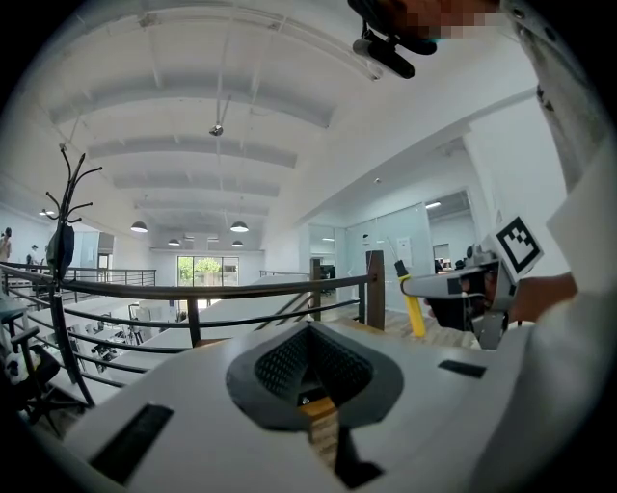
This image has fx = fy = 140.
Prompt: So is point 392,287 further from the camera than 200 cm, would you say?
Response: yes

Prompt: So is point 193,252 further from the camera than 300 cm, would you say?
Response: yes

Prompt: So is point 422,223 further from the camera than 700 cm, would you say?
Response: no

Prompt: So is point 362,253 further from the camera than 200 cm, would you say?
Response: yes

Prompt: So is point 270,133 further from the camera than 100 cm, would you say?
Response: yes

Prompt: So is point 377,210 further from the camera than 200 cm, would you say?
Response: yes

